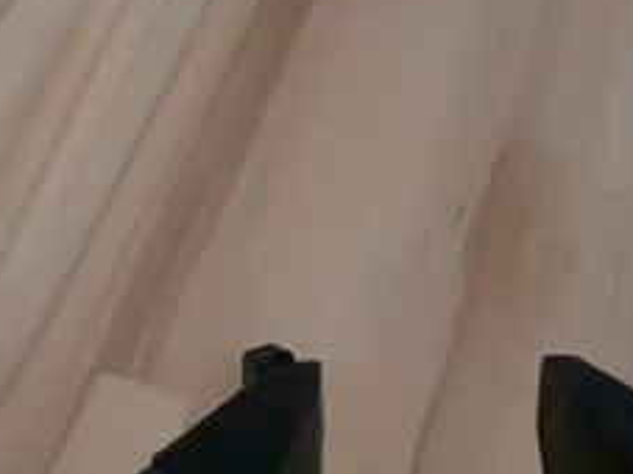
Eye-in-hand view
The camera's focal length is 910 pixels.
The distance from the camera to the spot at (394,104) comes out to 44 cm.
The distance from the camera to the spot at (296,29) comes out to 46 cm.
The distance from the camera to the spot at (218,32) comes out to 46 cm.
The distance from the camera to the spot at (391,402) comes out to 37 cm.
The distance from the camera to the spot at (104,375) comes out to 38 cm.
